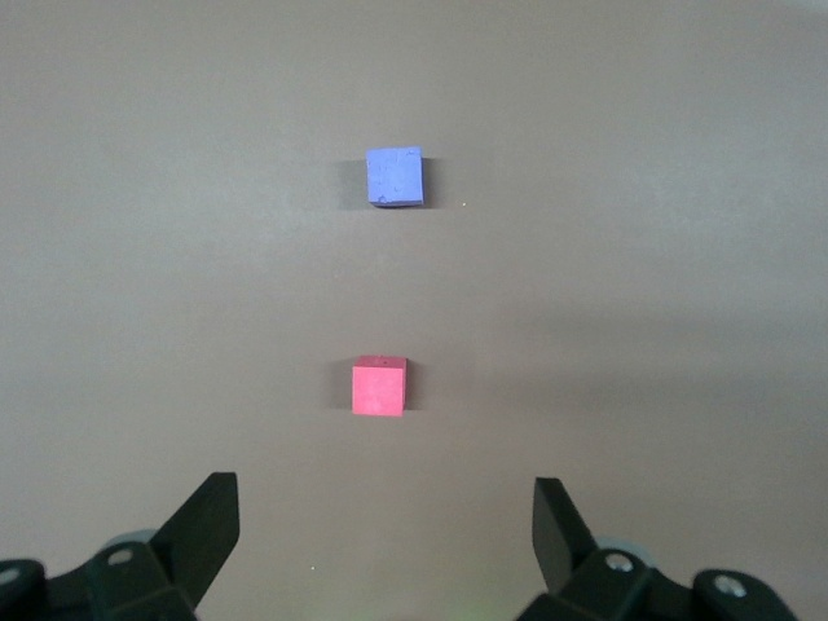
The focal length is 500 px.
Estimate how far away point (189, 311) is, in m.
0.649
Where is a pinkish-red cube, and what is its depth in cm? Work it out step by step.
Location: (378, 386)
Endpoints: (352, 384), (407, 387)
Span in pixels = √((407 - 352)² + (387 - 384)²) = 55 px
True span ≈ 6.4 cm
Distance from the camera = focal length · true span / span in pixels = 500 · 6.4 / 55 = 58.2 cm
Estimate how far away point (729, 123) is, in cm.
59.7
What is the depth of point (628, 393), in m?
0.645
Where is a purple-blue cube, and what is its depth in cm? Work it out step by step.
Location: (395, 176)
Endpoints: (394, 148), (396, 208)
Span in pixels = √((396 - 394)² + (208 - 148)²) = 60 px
True span ≈ 6.5 cm
Distance from the camera = focal length · true span / span in pixels = 500 · 6.5 / 60 = 54.2 cm
